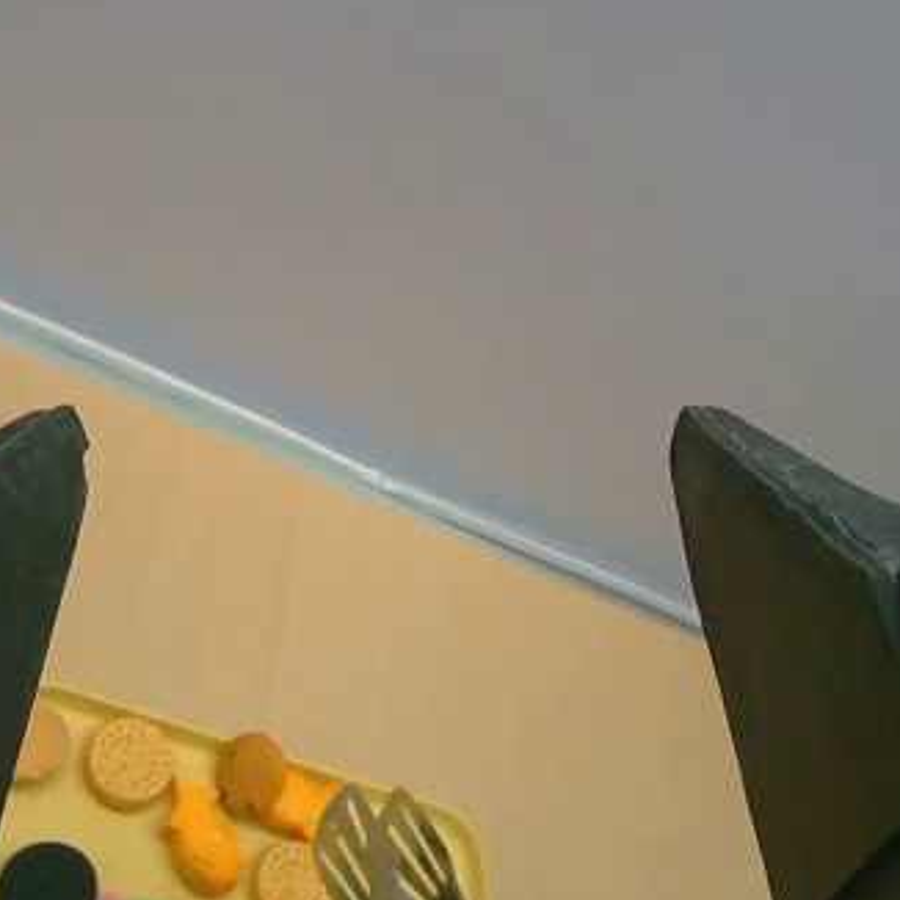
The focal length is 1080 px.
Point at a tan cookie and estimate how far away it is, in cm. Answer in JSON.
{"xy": [128, 766], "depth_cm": 57.3}
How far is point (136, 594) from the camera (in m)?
0.666
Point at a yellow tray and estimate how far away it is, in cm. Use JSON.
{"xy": [128, 854], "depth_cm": 55.0}
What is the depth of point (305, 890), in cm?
57.8
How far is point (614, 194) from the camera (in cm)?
72.1
